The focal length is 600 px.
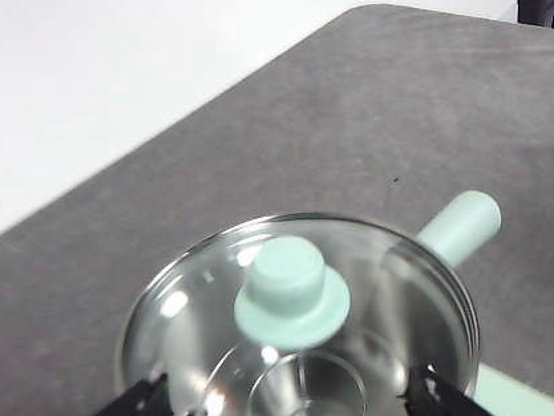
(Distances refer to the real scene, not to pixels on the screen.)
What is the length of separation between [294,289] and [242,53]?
605 mm

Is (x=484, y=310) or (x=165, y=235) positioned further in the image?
(x=165, y=235)

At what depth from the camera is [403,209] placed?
0.552 meters

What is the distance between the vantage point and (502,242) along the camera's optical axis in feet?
1.644

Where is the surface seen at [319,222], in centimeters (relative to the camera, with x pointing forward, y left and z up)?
(32.9, -2.3, -0.8)

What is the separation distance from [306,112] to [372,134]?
9.6 cm

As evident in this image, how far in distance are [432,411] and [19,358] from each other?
17.33 inches

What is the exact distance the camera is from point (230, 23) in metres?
0.765

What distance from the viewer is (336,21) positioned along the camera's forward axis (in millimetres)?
912

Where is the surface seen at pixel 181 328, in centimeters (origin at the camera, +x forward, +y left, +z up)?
(29.7, 4.7, -6.0)

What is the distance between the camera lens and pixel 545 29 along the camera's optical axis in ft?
2.600

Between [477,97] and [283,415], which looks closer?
[283,415]

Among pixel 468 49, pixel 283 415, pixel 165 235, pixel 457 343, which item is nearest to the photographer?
pixel 457 343

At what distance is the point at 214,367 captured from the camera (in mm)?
299

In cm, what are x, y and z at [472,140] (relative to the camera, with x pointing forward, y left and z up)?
(62.3, -20.1, 7.0)

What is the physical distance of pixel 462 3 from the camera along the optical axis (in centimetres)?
124.7

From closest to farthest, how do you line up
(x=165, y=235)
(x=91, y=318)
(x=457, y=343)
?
(x=457, y=343) < (x=91, y=318) < (x=165, y=235)

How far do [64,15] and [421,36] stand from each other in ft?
1.529

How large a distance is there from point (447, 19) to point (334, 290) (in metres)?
0.708

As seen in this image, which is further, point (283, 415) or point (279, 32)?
point (279, 32)

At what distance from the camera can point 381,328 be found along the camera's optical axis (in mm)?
322

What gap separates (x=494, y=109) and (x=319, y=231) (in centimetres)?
41.5

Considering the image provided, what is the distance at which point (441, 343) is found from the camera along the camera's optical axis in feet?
0.933
